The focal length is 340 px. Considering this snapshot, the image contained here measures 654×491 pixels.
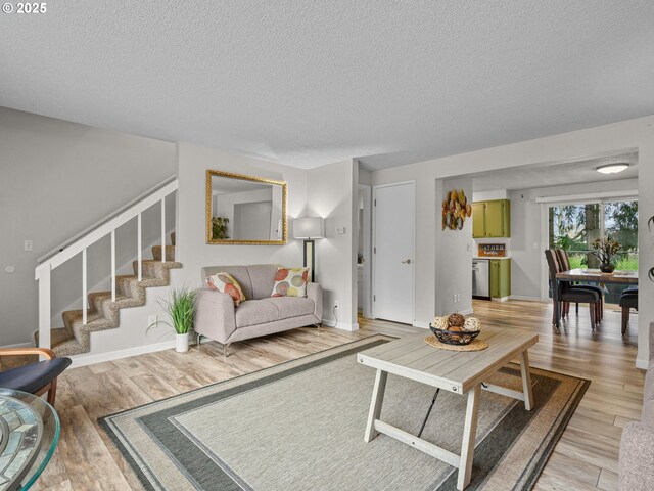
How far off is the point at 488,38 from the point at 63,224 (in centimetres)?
457

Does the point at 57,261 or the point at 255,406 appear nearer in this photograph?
the point at 255,406

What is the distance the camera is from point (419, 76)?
2363 millimetres

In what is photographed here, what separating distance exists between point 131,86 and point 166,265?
73.9 inches

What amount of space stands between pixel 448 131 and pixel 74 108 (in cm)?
344

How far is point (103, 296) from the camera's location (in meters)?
3.71

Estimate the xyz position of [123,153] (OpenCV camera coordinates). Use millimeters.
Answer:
(-2645, -1187, 4449)

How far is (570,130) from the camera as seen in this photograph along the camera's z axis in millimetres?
3492

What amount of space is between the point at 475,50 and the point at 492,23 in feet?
0.83

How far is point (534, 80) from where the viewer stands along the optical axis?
2430 millimetres

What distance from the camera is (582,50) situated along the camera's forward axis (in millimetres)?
2043

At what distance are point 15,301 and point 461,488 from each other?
14.8 feet

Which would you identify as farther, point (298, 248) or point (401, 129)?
point (298, 248)

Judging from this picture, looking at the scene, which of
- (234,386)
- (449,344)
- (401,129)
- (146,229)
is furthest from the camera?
(146,229)

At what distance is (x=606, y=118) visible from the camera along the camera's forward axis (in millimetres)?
3152

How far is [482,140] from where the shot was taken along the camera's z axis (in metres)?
3.81

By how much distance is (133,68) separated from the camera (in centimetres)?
226

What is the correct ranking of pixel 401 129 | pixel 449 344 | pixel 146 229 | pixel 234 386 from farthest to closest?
pixel 146 229 → pixel 401 129 → pixel 234 386 → pixel 449 344

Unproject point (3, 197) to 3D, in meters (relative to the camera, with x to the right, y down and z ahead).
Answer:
(-3.38, -0.50, 3.59)

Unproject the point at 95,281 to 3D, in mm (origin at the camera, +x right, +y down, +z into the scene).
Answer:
(-2860, 448, 4238)

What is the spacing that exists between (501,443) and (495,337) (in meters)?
0.66

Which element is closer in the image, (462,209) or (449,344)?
(449,344)

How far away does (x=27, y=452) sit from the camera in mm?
979
